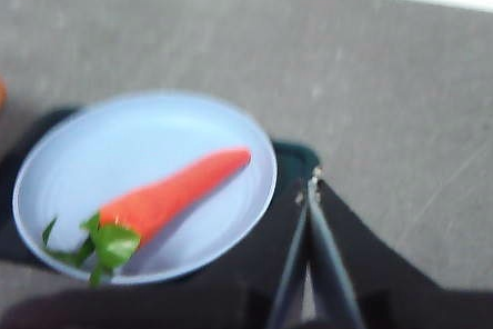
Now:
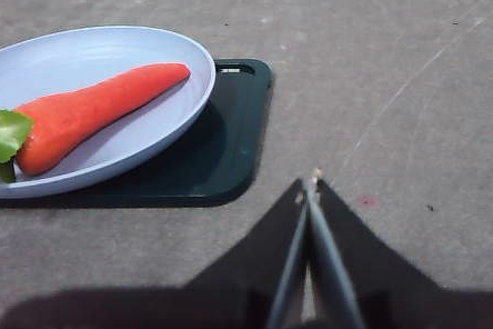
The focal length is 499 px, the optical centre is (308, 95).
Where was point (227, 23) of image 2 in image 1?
[281, 90]
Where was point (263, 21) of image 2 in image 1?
[314, 94]
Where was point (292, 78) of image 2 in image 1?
[336, 169]
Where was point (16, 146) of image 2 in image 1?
[125, 257]
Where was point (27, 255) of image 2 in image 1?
out of view
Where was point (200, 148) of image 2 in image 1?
hidden
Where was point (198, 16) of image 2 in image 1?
[255, 76]
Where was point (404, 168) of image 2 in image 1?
hidden
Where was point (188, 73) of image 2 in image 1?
[249, 158]
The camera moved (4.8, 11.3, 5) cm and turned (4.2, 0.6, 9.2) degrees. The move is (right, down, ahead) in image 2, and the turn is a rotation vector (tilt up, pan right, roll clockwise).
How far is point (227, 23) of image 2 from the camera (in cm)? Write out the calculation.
Match in image 1: (281, 90)
Lens distortion: small
With the camera's turn undone = (281, 90) rotated by (-4.2, -0.6, -9.2) degrees = (278, 131)
Parallax in y = 131 - 23 = 108 px
Pixels from centre = 131 - 95 = 36 px
Depth = (focal length * move down - pixels from centre * move ahead) / parallax = (499 * 11.3 - 36 * 5) / 108 = (5638.7 - 180) / 108 = 5458.7 / 108 = 50.5 cm
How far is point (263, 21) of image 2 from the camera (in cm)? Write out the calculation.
Match in image 1: (314, 94)
Lens distortion: small
With the camera's turn undone = (314, 94) rotated by (-4.2, -0.6, -9.2) degrees = (312, 130)
Parallax in y = 130 - 21 = 109 px
Pixels from centre = 130 - 95 = 35 px
Depth = (focal length * move down - pixels from centre * move ahead) / parallax = (499 * 11.3 - 35 * 5) / 109 = (5638.7 - 175) / 109 = 5463.7 / 109 = 50.1 cm
